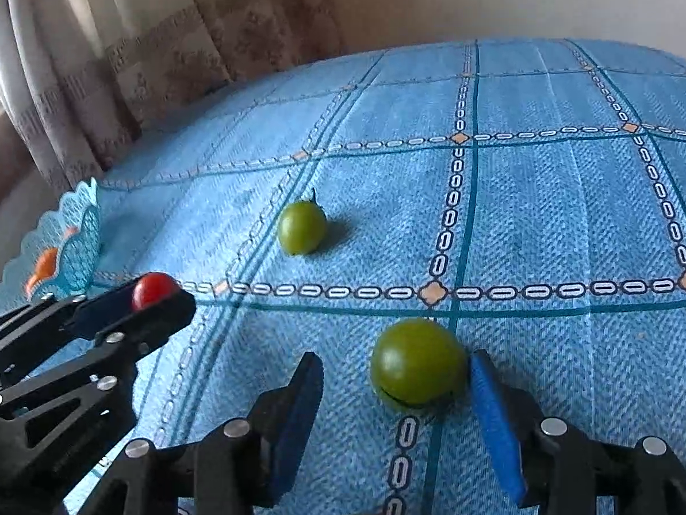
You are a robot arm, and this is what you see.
* **the small green tomato located at (301, 225) - width:** 29 mm
* **camera depth of the blue checked cloth located at (588, 209):** 166 mm
* **the small green tomato located at (301, 225) distance to camera:** 184 mm
